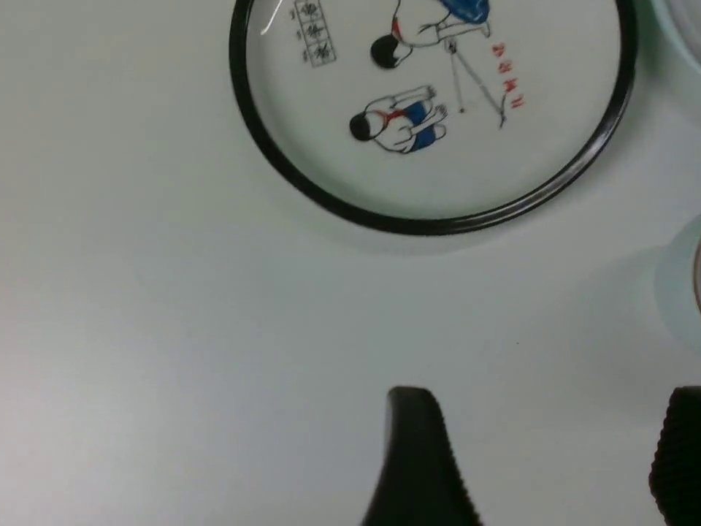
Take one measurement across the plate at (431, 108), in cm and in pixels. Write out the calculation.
Real size: about 17.6 cm
Opposite edges: (243, 117), (621, 117)
Apparent size = 621 - 243 = 378 px
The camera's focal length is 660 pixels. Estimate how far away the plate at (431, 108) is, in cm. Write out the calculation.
Distance from the camera = focal length * real size / apparent size = 660 * 17.6 / 378 = 30.7 cm
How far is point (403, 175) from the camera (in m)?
0.32
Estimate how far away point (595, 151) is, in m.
0.31
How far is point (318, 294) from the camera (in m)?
0.33
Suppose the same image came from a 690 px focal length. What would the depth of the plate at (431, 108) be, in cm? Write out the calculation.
Distance from the camera = focal length * real size / apparent size = 690 * 17.6 / 378 = 32.1 cm
